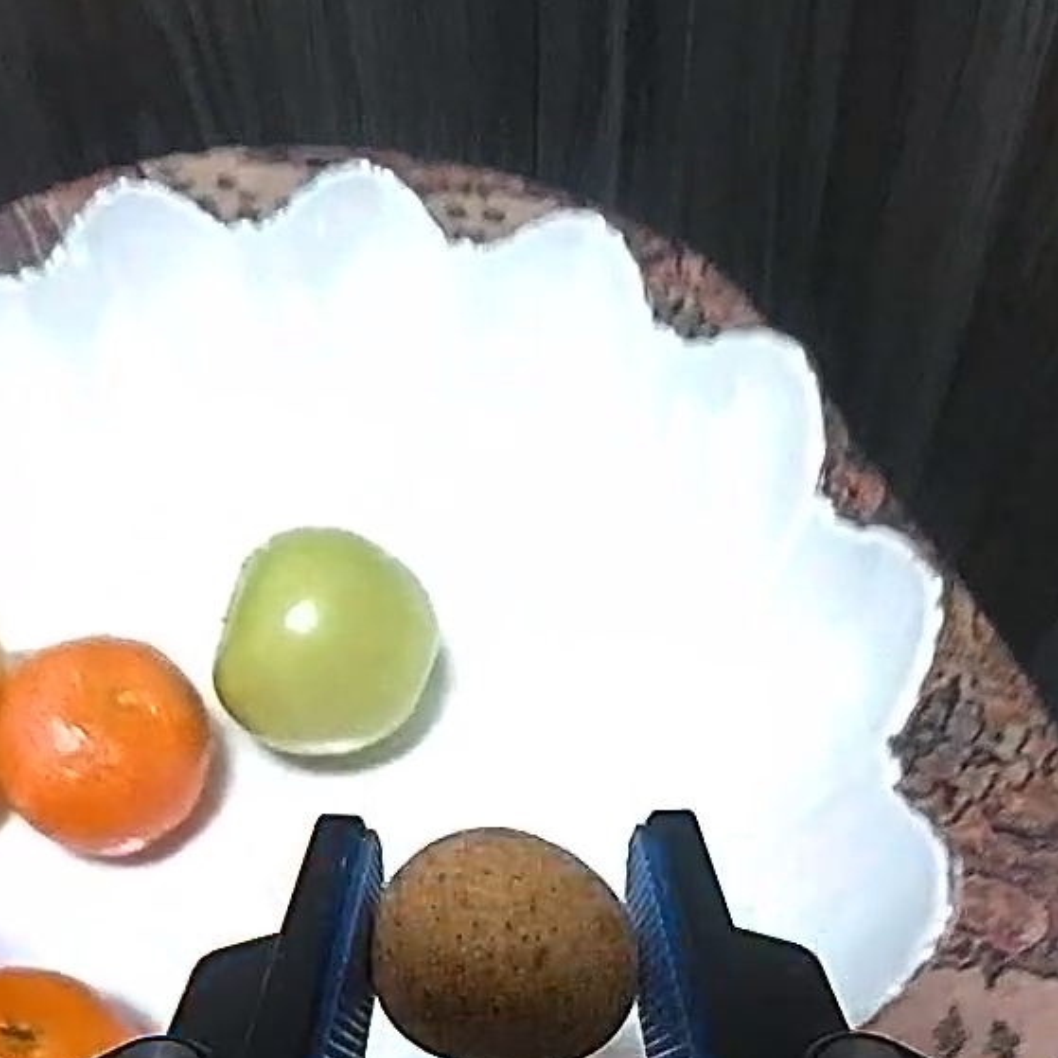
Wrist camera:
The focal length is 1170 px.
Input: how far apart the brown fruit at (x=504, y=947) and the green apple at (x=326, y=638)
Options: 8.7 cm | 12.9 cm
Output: 12.9 cm
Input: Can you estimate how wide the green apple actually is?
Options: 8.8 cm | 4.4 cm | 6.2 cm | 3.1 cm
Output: 4.4 cm
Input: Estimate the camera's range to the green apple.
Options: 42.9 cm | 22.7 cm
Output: 22.7 cm
